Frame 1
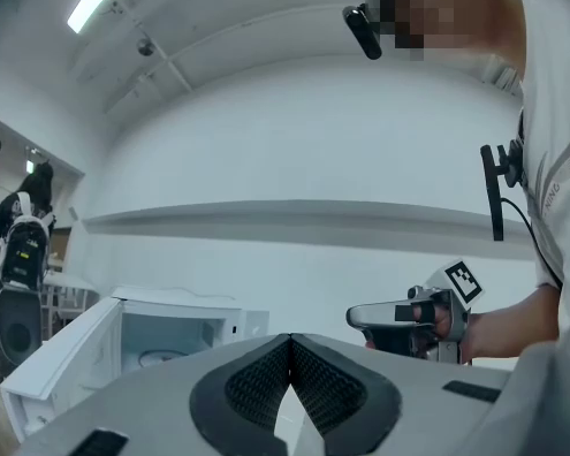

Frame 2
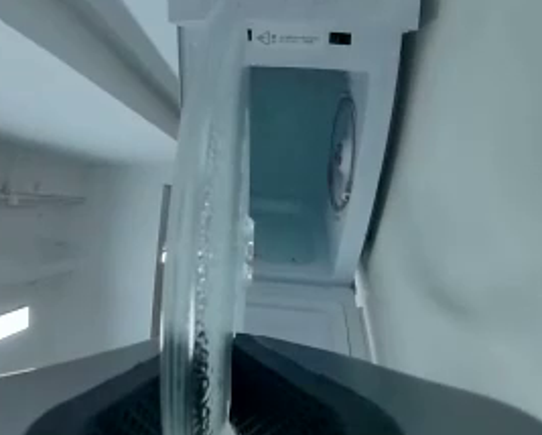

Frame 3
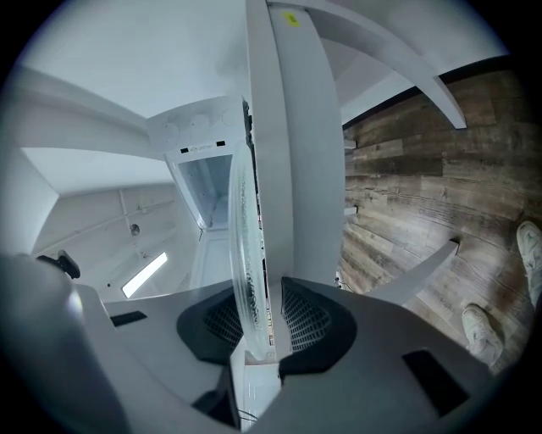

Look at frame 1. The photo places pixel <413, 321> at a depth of 15.7 cm.
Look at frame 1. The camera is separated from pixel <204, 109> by 133.4 cm.
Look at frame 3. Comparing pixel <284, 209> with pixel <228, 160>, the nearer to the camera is pixel <284, 209>.
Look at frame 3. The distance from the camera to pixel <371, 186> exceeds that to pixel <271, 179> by 64.5 cm.
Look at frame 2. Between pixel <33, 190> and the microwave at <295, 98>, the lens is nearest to the microwave at <295, 98>.
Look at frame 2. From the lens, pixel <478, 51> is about 19.3 cm away.
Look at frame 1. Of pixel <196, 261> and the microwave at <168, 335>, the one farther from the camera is pixel <196, 261>.
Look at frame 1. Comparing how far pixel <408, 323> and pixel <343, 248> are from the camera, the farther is pixel <343, 248>.
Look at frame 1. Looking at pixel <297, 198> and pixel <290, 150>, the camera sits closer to pixel <297, 198>.
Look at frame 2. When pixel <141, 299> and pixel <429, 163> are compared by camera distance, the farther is pixel <141, 299>.
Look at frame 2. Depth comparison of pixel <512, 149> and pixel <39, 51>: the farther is pixel <39, 51>.
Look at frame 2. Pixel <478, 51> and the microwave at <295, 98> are 34.7 cm apart.
